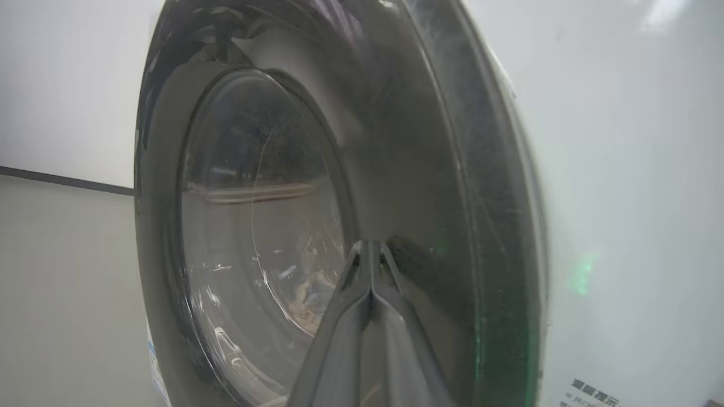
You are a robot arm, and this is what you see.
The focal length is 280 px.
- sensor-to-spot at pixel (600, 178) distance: 9.8 cm
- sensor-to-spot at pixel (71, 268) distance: 74.1 cm
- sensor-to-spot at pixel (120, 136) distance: 110.7 cm
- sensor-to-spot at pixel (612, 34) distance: 9.1 cm
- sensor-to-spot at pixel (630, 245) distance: 9.5 cm
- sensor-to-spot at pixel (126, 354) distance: 56.3 cm
